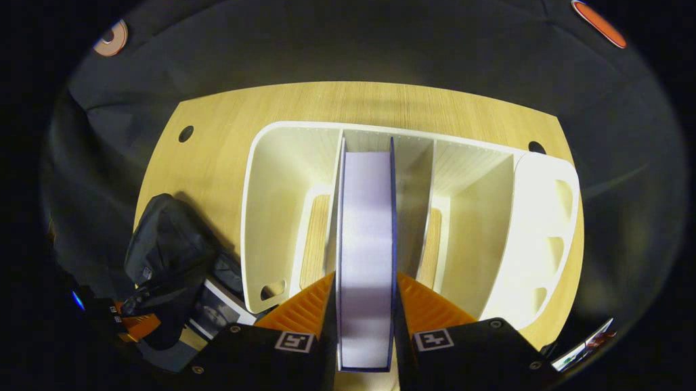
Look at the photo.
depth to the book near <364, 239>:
14.2 cm
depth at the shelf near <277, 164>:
23.2 cm
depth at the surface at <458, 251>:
26.0 cm
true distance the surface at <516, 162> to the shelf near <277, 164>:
24.4 cm
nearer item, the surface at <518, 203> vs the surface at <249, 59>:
the surface at <518, 203>
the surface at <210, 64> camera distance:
30.9 cm
